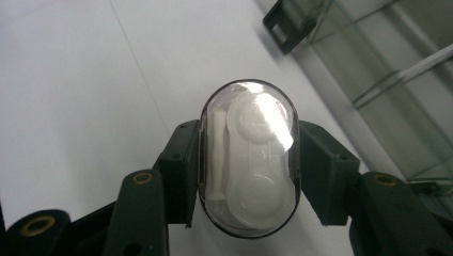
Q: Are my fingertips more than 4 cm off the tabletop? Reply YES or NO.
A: NO.
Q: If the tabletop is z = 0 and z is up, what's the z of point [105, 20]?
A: 0.0 cm.
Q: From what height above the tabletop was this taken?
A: 13.4 cm.
